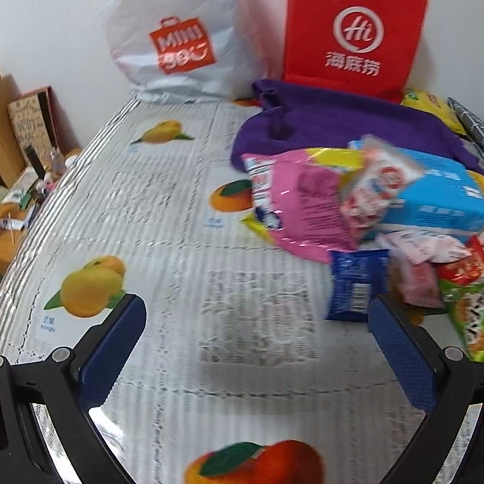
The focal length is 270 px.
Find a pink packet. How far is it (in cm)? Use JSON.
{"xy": [295, 193], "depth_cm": 19.1}
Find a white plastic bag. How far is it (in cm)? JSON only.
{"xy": [178, 24], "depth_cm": 30.5}
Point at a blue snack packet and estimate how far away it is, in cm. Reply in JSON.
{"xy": [359, 272], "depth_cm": 18.5}
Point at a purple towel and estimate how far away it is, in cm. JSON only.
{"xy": [297, 116], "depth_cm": 39.2}
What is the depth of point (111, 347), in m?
0.07
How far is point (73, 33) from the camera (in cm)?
38.9
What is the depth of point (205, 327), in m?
0.17
